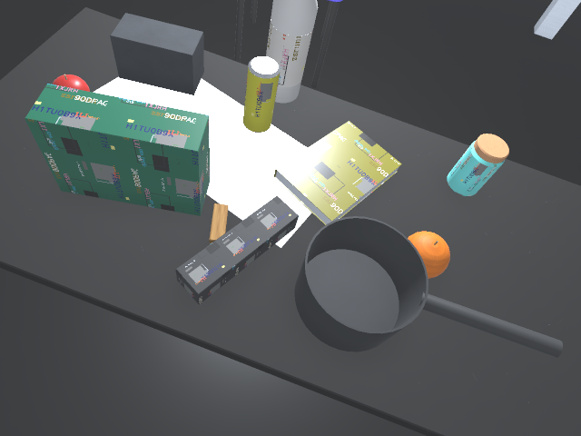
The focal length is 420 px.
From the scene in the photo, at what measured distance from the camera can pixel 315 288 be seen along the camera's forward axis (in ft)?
2.08

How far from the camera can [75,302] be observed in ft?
4.30

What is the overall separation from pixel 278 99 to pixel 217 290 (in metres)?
0.41

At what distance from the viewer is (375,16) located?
2436 mm

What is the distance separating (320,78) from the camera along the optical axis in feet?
6.78

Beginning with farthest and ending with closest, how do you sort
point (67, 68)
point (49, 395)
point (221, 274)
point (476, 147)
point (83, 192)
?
point (49, 395) > point (67, 68) > point (476, 147) > point (83, 192) > point (221, 274)

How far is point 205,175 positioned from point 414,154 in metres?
0.42

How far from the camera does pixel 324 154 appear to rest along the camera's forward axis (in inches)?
29.69

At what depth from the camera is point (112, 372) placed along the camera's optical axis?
4.012 feet

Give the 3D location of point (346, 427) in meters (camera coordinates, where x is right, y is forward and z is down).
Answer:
(0.165, 1.246, 0.619)

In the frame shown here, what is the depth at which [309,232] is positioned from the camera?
0.69 meters

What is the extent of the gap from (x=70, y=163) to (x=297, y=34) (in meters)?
0.42

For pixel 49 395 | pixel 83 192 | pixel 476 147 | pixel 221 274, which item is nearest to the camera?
pixel 221 274

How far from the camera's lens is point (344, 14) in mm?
2400

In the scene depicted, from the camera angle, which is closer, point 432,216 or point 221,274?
point 221,274

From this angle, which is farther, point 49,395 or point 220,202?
point 49,395

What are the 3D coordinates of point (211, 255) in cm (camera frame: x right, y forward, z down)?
(-11.3, 59.6, 5.3)

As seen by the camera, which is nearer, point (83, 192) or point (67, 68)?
point (83, 192)

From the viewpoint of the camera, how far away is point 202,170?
61.1 centimetres

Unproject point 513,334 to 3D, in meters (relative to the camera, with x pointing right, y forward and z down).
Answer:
(0.278, 0.525, 0.145)

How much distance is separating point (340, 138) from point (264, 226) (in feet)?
0.83

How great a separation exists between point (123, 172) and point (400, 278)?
0.44 meters

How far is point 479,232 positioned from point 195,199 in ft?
1.62
